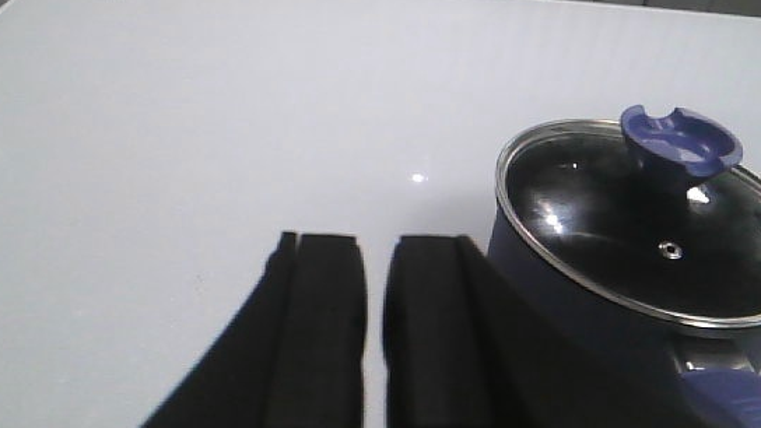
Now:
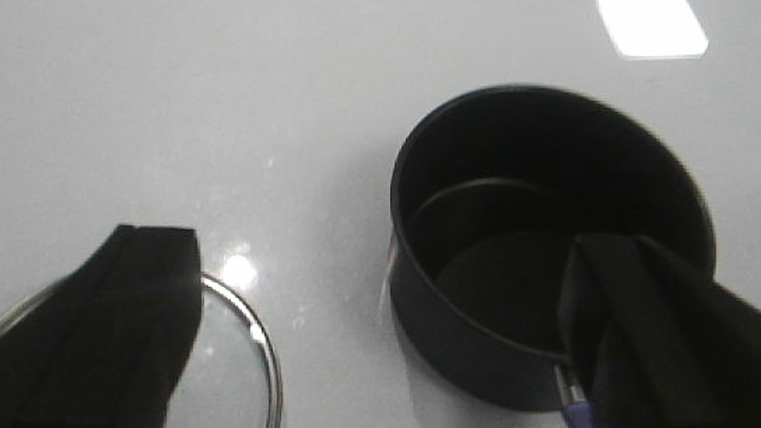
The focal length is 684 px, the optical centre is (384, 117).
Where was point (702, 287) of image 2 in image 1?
on the gripper
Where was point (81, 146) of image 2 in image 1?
[198, 168]
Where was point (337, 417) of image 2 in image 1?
hidden
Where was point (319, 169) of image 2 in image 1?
[411, 209]
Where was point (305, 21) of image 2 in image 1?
[400, 102]
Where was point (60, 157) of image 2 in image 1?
[179, 174]
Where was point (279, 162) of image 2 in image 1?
[374, 200]
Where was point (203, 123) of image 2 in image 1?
[306, 164]
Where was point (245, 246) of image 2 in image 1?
hidden
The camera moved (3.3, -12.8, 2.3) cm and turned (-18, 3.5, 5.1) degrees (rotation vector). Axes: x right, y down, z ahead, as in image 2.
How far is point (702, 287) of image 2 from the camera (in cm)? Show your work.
Match in image 1: it moves with the camera, so can't triangulate
Estimated depth ≈ 8.8 cm
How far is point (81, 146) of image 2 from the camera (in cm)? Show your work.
Match in image 1: (198, 168)
Lens distortion: small
Without the rotation = (198, 168) rotated by (18, -3.5, -5.1) degrees = (143, -32)
Disparity in y = -32 − 146 = -178 px
Pixels from centre = -32 − 117 = -149 px
Depth = (focal length × move down − pixels from centre × move ahead) / disparity = (684 × (-12.8) − (-149) × 2.3) / (-178) = (-8755.2 − (-342.7)) / (-178) = -8412.5 / (-178) = 47.3 cm
